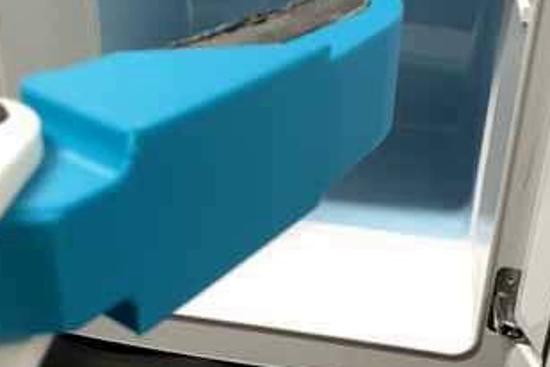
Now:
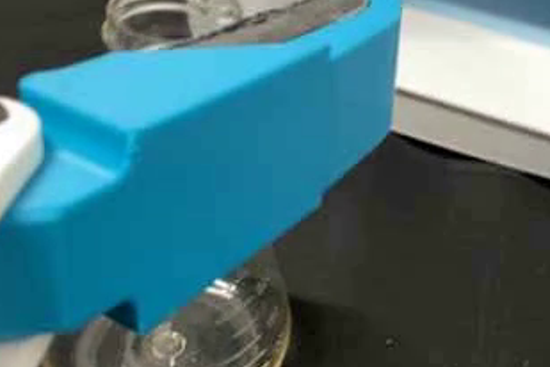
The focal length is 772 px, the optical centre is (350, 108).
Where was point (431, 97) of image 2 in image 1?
[250, 321]
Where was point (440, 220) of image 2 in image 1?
out of view
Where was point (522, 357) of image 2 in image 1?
out of view
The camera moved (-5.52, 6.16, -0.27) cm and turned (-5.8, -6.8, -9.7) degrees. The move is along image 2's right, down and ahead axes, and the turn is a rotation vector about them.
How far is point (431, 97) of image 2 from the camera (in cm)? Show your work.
Match in image 1: (250, 321)
Lens distortion: small
With the camera's turn undone = (250, 321) rotated by (5.8, 6.8, 9.7) degrees = (316, 226)
Shift in y = 226 − 97 = 129 px
Pixels from centre = 226 − 108 = 118 px
Depth = (focal length × move down − pixels from centre × move ahead) ÷ shift = (772 × 6.16 − 118 × (-0.27)) ÷ 129 = (4755.52 − (-31.86)) ÷ 129 = 4787.38 ÷ 129 = 37.1 cm
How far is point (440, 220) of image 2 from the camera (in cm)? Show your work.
Match in image 1: out of view, so can't triangulate
Estimated depth ≈ 34.6 cm
